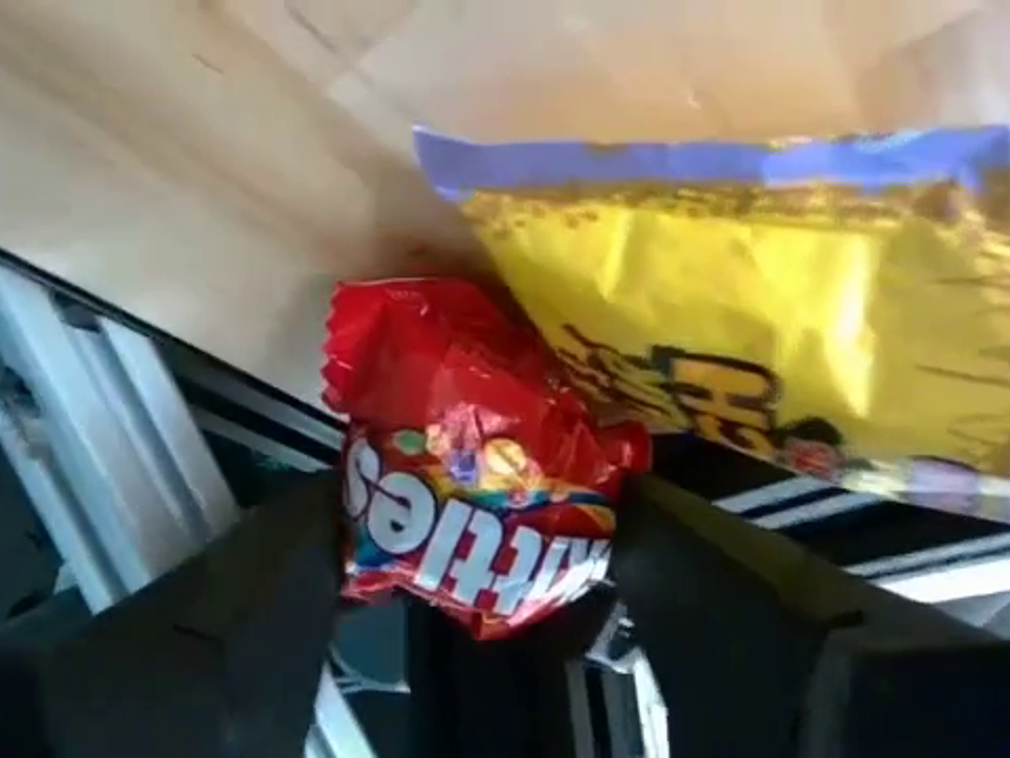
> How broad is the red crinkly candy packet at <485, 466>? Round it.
In reality, the red crinkly candy packet at <485, 466> is 4 cm wide.
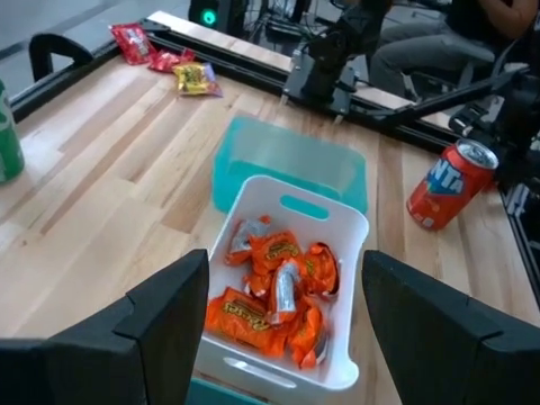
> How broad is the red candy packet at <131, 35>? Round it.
In reality, the red candy packet at <131, 35> is 5 cm wide.
